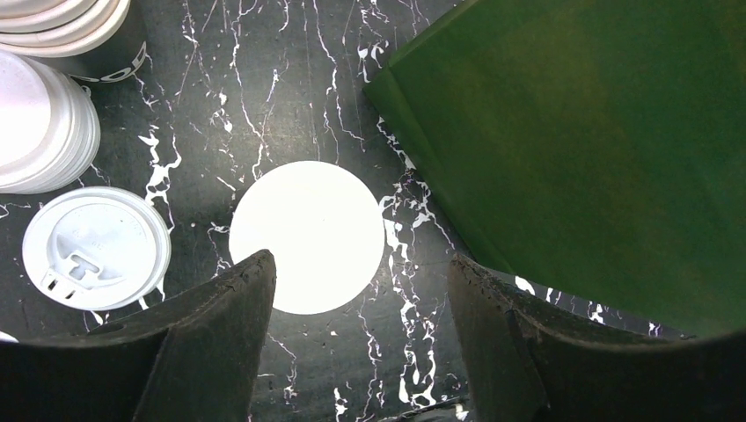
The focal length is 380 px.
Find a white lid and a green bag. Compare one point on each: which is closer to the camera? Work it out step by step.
White lid: at (97, 245), depth ≈ 26.3 cm
Green bag: at (560, 105), depth ≈ 16.4 cm
Compare the depths: 16.4 < 26.3
Answer: green bag
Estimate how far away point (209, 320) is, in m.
0.088
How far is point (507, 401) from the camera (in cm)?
8.8
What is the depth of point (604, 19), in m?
0.125
